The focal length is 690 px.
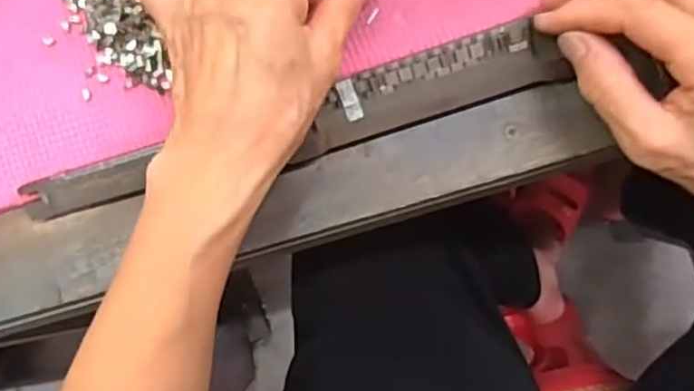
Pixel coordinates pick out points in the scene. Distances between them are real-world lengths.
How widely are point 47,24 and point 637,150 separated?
0.30 meters

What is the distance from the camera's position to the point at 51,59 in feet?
1.20

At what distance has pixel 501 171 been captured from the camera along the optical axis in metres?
0.35

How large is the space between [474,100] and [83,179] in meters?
0.20

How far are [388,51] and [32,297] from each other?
0.23 m

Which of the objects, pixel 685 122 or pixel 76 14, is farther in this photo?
pixel 76 14

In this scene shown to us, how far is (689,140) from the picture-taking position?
292mm

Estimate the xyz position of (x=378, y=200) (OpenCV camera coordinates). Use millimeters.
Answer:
(16, 3, 356)

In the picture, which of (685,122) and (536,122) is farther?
(536,122)

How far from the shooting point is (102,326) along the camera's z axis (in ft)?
0.99

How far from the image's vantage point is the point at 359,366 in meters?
0.57

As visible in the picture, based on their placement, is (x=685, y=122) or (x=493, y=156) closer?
(x=685, y=122)

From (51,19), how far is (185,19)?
116 millimetres

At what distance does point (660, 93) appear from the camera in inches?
11.94

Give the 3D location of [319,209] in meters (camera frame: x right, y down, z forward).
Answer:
(-0.015, 0.007, 0.361)

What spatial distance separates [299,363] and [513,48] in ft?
1.12

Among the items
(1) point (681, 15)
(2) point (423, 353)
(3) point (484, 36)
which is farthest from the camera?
(2) point (423, 353)

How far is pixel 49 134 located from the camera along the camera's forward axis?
363mm

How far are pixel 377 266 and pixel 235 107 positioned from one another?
1.057ft

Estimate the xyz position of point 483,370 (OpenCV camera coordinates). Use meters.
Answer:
(0.109, 0.141, 0.567)

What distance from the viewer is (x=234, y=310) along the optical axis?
1030mm

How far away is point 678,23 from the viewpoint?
280mm

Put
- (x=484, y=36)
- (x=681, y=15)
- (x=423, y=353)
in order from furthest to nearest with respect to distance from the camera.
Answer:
(x=423, y=353), (x=484, y=36), (x=681, y=15)
